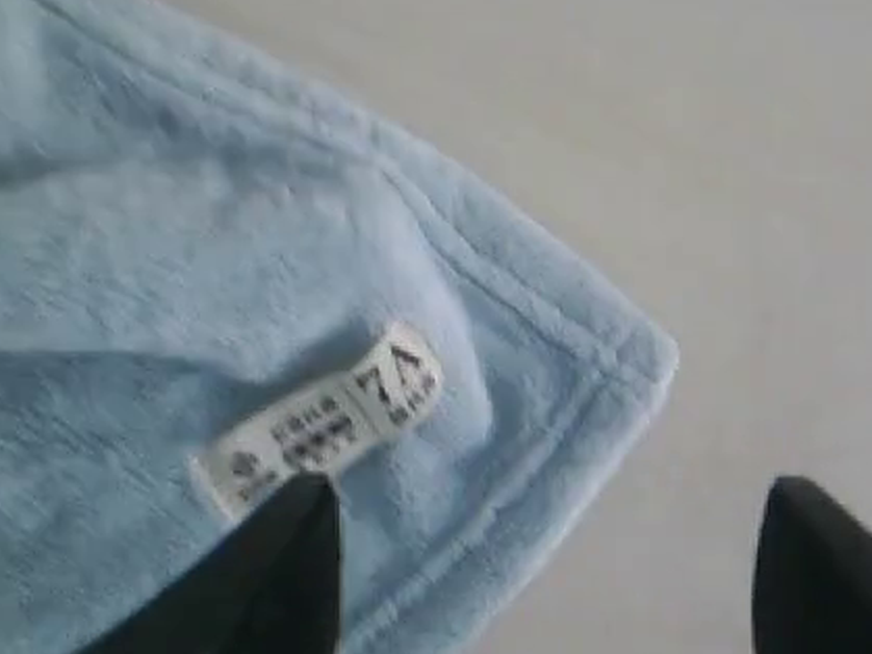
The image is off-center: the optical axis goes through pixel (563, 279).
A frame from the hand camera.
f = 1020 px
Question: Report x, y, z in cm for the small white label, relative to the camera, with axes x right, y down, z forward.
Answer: (-5.3, 3.3, 23.1)

